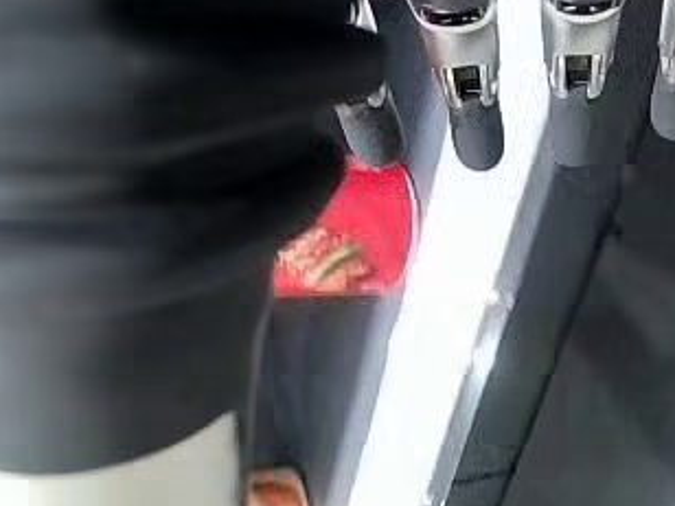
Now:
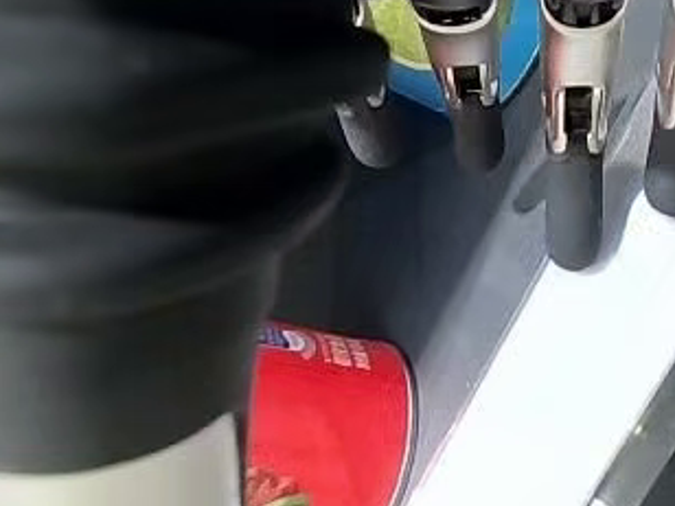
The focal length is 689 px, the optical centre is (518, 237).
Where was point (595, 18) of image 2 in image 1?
on the gripper
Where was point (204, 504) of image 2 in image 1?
on the gripper
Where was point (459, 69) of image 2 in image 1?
on the gripper
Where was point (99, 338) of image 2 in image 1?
on the gripper
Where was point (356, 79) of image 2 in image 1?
on the gripper
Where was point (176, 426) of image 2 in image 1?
on the gripper
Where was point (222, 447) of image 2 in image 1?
on the gripper
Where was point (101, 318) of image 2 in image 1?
on the gripper
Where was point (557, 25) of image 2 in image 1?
on the gripper
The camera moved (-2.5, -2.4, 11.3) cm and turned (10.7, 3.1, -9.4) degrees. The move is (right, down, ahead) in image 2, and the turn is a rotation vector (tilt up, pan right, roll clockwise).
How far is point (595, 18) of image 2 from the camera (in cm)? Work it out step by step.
In image 1: it moves with the camera, so can't triangulate
Depth by eye ≈ 12.0 cm
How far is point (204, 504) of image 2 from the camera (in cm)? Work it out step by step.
In image 1: it moves with the camera, so can't triangulate
Depth by eye ≈ 6.9 cm
